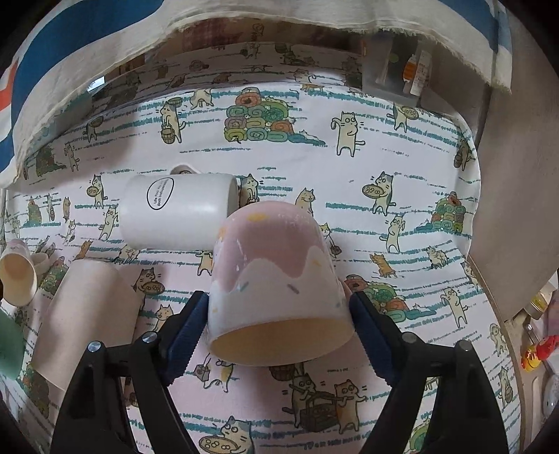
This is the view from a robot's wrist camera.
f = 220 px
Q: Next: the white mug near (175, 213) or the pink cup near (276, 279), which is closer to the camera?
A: the pink cup
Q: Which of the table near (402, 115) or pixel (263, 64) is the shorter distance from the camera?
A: the table near (402, 115)
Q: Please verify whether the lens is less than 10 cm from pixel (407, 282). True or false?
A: false
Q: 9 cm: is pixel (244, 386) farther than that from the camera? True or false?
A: true
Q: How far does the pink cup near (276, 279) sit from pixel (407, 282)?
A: 17.8 cm
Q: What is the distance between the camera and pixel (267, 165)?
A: 23.0 cm
